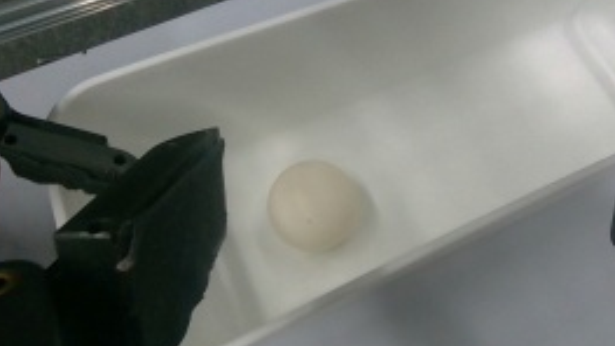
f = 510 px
[request] I'd like to know the width of the ball located at column 314, row 204. I need it in metres.
[reply] 0.046 meters
